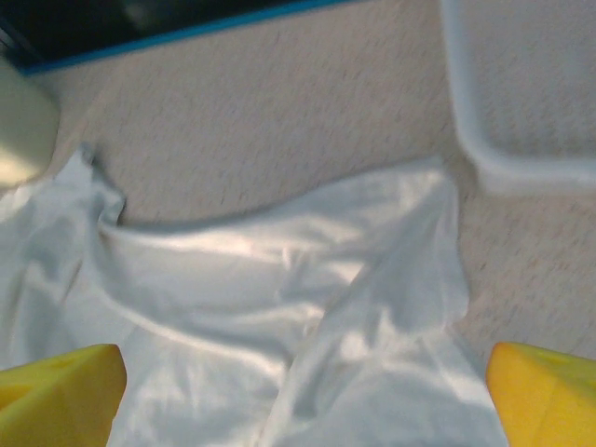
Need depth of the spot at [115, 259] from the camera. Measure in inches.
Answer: 14.5
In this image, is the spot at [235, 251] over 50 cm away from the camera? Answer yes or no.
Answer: no
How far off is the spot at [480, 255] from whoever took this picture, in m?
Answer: 0.296
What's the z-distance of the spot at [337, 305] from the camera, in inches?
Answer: 12.0
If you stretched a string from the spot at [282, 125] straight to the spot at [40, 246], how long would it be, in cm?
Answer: 29.5
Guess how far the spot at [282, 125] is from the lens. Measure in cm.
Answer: 39.0
